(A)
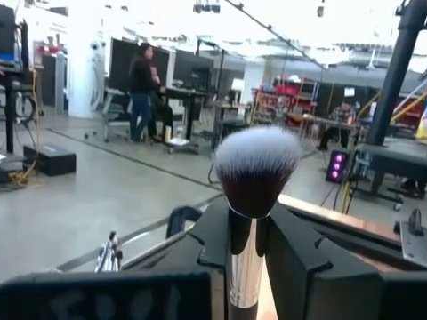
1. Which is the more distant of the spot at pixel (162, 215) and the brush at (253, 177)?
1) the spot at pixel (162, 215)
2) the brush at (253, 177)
1) the spot at pixel (162, 215)
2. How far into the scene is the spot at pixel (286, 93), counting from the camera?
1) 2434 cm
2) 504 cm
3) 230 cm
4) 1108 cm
2) 504 cm
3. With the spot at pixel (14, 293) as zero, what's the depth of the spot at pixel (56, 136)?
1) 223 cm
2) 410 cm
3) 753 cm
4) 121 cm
2) 410 cm
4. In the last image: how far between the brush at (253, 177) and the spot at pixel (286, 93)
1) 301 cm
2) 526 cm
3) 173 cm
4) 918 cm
2) 526 cm
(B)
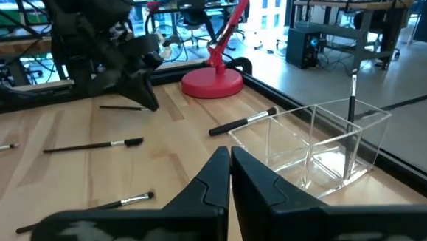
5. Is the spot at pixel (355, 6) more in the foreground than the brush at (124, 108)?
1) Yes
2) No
2) No
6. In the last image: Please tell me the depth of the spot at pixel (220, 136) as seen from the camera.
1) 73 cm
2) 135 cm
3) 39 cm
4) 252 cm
3) 39 cm
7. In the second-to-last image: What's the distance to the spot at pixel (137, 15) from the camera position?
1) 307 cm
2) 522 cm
2) 522 cm
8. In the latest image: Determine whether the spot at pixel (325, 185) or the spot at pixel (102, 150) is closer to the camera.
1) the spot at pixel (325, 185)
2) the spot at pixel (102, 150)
1) the spot at pixel (325, 185)
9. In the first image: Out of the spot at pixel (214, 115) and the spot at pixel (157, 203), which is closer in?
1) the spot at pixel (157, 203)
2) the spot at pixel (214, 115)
1) the spot at pixel (157, 203)
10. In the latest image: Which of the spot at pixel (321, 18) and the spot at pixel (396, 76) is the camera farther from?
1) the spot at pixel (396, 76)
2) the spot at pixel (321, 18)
2) the spot at pixel (321, 18)
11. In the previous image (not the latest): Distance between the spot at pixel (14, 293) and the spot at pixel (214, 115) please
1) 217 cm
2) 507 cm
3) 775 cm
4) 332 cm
2) 507 cm
